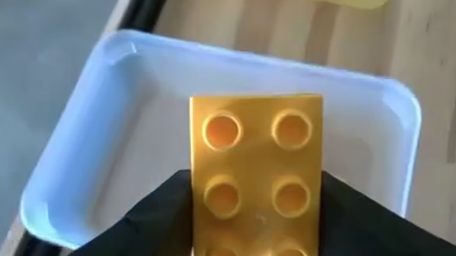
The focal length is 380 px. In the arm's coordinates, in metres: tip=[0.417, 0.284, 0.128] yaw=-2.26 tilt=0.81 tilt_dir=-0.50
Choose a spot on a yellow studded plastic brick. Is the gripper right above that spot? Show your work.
Yellow studded plastic brick: pixel (256, 133)
Where the gripper would land: (253, 189)
Offset right in the picture: about 0.004 m
Offset up in the picture: about 0.007 m
Picture right, in the arm's axes = (cos(yaw), sin(yaw)) = (cos(-2.26), sin(-2.26)) = (-0.636, -0.772)
Picture up, in the arm's axes = (-sin(yaw), cos(yaw)) = (0.772, -0.636)
Move = offset right * picture right + offset up * picture up = 0.004 * (-0.636, -0.772) + 0.007 * (0.772, -0.636) = (0.003, -0.008) m
New position = tip + move = (0.417, 0.284) + (0.003, -0.008) = (0.420, 0.276) m
Length of the move = sqrt(0.003^2 + (-0.008)^2) = 0.009 m
Lined up (within 0.02 m)? 0.009 < 0.02, so yes
